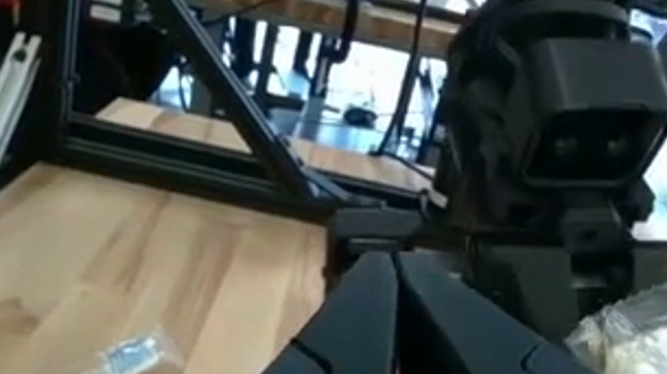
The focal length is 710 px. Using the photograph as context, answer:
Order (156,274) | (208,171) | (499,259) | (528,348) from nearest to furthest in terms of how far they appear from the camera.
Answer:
(528,348), (499,259), (156,274), (208,171)

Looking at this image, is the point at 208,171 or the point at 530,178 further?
the point at 208,171

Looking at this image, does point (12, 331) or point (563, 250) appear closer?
point (563, 250)

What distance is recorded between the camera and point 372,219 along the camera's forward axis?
0.811ft

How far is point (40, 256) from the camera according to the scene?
471 mm

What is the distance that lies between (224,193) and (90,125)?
139 mm

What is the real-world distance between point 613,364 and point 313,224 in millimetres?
416

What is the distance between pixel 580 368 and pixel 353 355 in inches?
0.89

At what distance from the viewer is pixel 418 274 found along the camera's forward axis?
9.6 centimetres

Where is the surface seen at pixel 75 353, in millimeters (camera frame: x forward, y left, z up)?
(396, 143, -92)

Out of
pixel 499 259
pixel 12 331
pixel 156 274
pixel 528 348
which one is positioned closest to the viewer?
pixel 528 348

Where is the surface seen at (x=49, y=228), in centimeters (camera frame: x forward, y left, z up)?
(50.3, 20.0, -2.9)

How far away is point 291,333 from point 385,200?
0.655 ft

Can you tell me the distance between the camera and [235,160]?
62.0 centimetres

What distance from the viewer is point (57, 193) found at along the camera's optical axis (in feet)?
1.801

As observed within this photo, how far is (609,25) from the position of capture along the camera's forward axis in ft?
0.790

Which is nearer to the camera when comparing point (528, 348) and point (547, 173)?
point (528, 348)

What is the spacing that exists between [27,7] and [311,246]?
0.282 m

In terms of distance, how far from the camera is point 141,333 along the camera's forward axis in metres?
0.423

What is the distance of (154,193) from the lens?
58.1 centimetres

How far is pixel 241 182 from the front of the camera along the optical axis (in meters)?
0.594

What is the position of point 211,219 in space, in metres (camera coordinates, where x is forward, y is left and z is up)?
(0.563, 0.096, -0.026)

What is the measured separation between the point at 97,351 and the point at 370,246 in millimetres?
230
